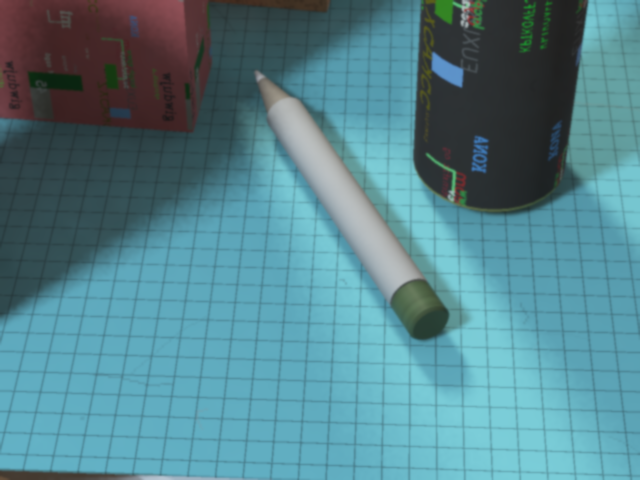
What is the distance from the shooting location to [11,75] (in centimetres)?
56.7

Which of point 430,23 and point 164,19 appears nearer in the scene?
point 430,23

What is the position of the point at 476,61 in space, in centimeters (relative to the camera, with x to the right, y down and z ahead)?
(4.9, -5.6, 49.9)

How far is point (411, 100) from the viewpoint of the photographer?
0.59 m

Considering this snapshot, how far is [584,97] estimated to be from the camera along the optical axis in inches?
23.25

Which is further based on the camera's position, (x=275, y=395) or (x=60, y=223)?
(x=60, y=223)

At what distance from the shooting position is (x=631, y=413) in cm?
48.3

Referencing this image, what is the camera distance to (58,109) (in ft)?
1.89

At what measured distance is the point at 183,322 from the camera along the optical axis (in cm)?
51.0

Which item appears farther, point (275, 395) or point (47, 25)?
point (47, 25)

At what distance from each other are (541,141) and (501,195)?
0.95 inches

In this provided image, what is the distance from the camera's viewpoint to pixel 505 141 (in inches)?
20.43

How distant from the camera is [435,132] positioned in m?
0.53

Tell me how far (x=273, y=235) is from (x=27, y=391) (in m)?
0.10

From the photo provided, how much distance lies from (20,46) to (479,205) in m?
0.17

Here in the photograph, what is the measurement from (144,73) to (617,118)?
0.563ft

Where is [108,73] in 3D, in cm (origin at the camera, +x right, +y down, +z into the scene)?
(-7.4, -5.8, 56.1)
